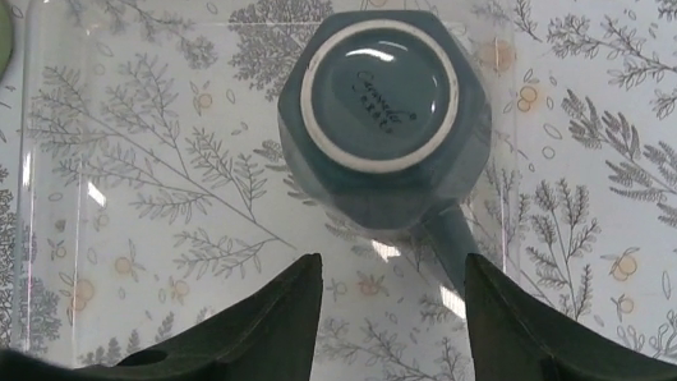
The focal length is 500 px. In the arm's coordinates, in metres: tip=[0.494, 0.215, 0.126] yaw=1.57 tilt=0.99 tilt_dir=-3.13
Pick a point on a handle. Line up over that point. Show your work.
Handle: pixel (448, 229)
Where the gripper would land: (400, 261)
Offset right in the picture ~ 0.019 m
Offset up in the picture ~ 0.012 m
Picture right, in the arm's axes = (cos(yaw), sin(yaw)) = (cos(1.57), sin(1.57)) = (0.001, 1.000)
Picture up, in the arm's axes = (-sin(yaw), cos(yaw)) = (-1.000, 0.001)
Move = offset right * picture right + offset up * picture up = 0.019 * (0.001, 1.000) + 0.012 * (-1.000, 0.001) = (-0.012, 0.019) m
Goal = tip + move = (0.494, 0.215) + (-0.012, 0.019) = (0.482, 0.234) m
Distance to move = sqrt((-0.012)**2 + 0.019**2) = 0.022 m
Already lined up (within 0.02 m)? 0.022 >= 0.02, so no
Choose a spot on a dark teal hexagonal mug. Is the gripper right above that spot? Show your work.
Dark teal hexagonal mug: pixel (386, 118)
Where the gripper would land: (400, 261)
Offset right in the picture ~ -0.001 m
Offset up in the picture ~ 0.043 m
Picture right, in the arm's axes = (cos(yaw), sin(yaw)) = (cos(1.57), sin(1.57)) = (0.001, 1.000)
Picture up, in the arm's axes = (-sin(yaw), cos(yaw)) = (-1.000, 0.001)
Move = offset right * picture right + offset up * picture up = -0.001 * (0.001, 1.000) + 0.043 * (-1.000, 0.001) = (-0.043, -0.001) m
Goal = tip + move = (0.494, 0.215) + (-0.043, -0.001) = (0.451, 0.214) m
Distance to move = sqrt((-0.043)**2 + (-0.001)**2) = 0.043 m
Lined up (within 0.02 m)? 0.043 >= 0.02, so no
